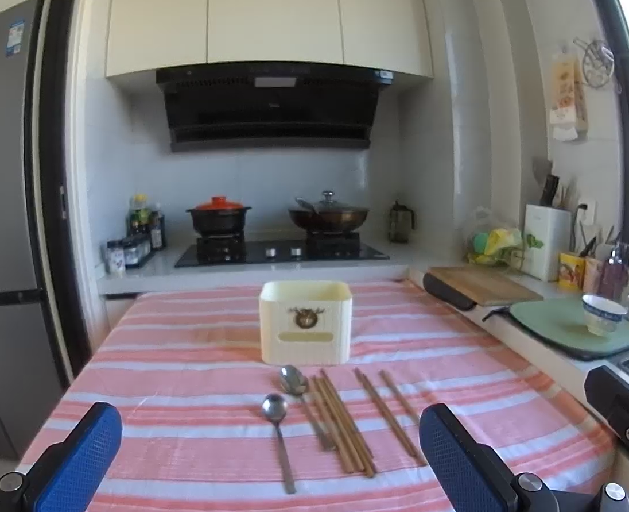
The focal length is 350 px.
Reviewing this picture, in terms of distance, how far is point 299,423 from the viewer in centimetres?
45.5

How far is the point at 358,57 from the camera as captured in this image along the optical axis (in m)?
1.206

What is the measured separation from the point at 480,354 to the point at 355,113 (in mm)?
1154

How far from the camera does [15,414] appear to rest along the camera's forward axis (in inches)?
35.83

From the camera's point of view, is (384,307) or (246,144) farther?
(246,144)

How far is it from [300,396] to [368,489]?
214 millimetres

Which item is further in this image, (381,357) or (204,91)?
(204,91)

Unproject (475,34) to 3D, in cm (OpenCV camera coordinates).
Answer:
(69.1, -93.6, 115.5)

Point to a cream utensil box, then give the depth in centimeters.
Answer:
[305,322], 59.9 centimeters

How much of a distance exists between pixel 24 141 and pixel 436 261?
1445 millimetres

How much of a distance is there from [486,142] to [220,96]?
1.062 m

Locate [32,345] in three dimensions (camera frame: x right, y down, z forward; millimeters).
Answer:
(-946, 275, 892)

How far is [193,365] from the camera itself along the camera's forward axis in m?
0.596

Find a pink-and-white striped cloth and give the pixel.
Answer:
(181, 505)

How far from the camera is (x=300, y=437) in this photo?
0.424m

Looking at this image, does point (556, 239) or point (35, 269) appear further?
point (556, 239)

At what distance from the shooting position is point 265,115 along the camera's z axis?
139.9cm

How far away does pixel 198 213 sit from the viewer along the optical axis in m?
1.255

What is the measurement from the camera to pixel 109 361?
58.0 centimetres
